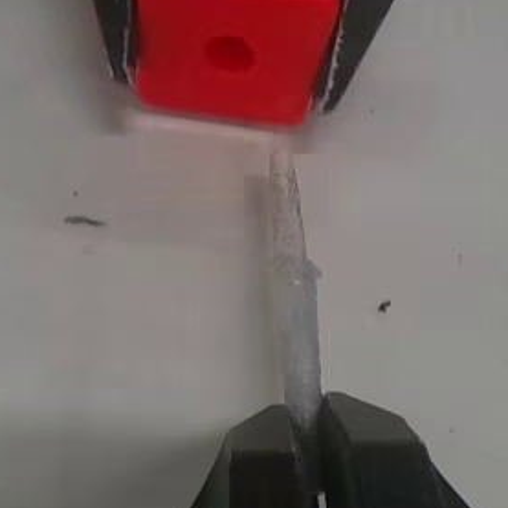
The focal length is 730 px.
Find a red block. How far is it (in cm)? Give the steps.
Location: (228, 21)
Endpoints: (138, 22), (334, 22)
Size in pixels = 334 - 138 = 196 px
Physical size ≈ 2.8 cm
Depth = focal length × physical size / size in pixels = 730 × 2.8 / 196 = 10.4 cm
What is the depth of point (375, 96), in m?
0.130
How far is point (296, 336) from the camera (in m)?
0.112
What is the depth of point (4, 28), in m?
0.124
